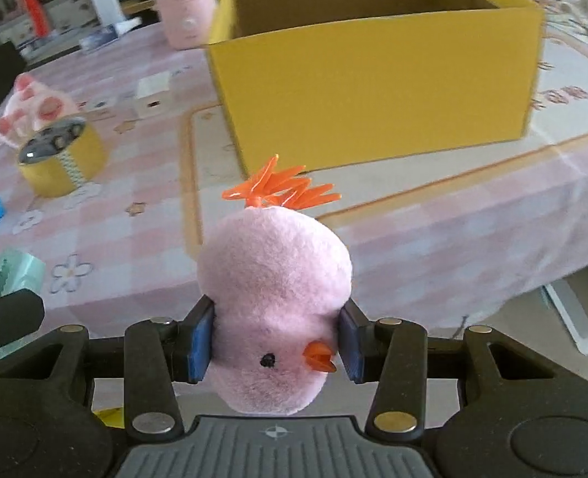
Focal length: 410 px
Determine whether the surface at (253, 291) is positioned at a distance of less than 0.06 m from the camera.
no
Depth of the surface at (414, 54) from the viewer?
24 cm
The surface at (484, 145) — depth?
31 cm
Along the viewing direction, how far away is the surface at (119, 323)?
27 cm
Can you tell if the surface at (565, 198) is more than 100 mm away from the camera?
yes
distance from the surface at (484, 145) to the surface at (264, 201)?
24 cm
